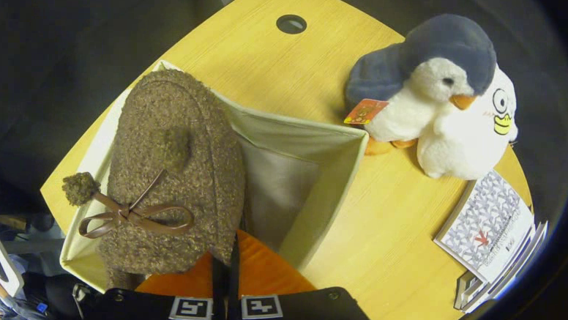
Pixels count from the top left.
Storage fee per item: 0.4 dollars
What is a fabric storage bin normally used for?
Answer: It is used for holding and organizing household items.
What distance separates the surface at x=261, y=9 from the point @ x=178, y=173, in centimeters? Leave out the unit.
Answer: 45.8
How much more remote from the camera is the surface at x=50, y=244 than the surface at x=53, y=129, in centimeters? Leave out the unit.
Answer: 8.3
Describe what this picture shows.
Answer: A gripper reaches toward a fuzzy brown item with a bow in a cream fabric bin on a wooden table, with a penguin plush and a white bird plush beside it.
I'd like the distance from the camera to the point @ x=178, y=173. [centimeters] Leave out the unit.
Answer: 11.4
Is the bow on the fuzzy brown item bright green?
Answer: No, the bow is brown.
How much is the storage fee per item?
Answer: 0.4 dollars
